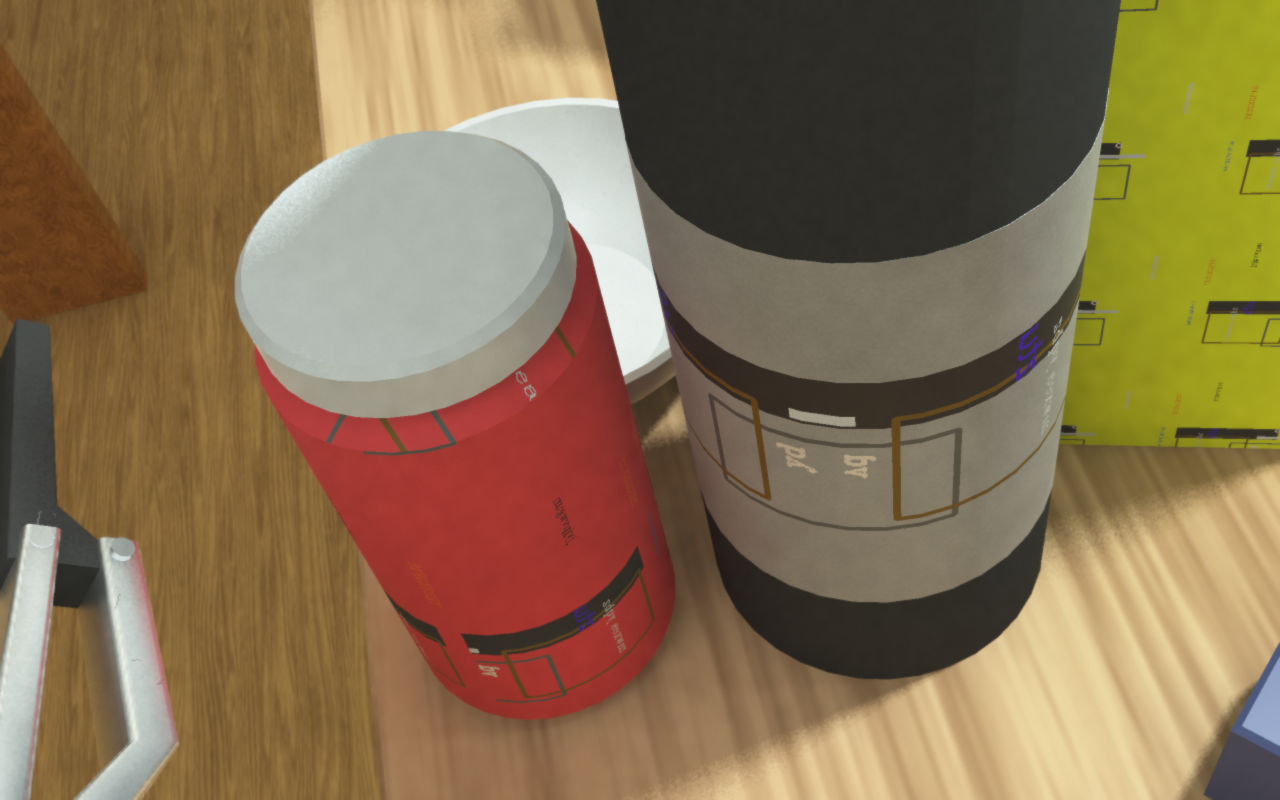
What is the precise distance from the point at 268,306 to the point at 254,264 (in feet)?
0.041

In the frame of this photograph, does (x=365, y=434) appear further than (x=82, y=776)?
No

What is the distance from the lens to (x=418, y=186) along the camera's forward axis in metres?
0.276

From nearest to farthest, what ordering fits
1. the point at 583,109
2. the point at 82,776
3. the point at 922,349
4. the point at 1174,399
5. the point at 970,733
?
1. the point at 922,349
2. the point at 970,733
3. the point at 1174,399
4. the point at 583,109
5. the point at 82,776

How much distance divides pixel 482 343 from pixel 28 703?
99 mm

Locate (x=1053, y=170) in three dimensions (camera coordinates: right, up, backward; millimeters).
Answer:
(68, 38, -230)

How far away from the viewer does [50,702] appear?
138.6 centimetres

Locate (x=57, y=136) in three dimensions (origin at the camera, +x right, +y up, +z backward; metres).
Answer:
(-0.646, 0.292, -1.552)

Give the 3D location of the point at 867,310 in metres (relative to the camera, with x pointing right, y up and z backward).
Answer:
(0.039, 0.015, -0.242)

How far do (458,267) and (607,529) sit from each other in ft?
0.254

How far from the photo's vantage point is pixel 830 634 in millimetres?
340

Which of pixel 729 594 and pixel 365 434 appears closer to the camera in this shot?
pixel 365 434

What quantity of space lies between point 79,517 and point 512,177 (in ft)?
4.561

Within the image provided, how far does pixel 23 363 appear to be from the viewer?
0.955 ft

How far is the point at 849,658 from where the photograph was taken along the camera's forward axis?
13.67 inches

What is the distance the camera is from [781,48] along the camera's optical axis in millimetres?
200

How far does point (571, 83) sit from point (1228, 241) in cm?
26.5

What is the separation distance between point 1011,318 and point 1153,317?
0.105 m

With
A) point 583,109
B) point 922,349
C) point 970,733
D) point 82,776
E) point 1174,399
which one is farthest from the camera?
point 82,776

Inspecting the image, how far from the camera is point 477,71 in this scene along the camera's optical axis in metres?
0.526

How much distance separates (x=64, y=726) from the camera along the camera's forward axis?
136.7 centimetres

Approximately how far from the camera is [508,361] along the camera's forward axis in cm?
25.8

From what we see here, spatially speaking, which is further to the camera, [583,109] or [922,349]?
[583,109]
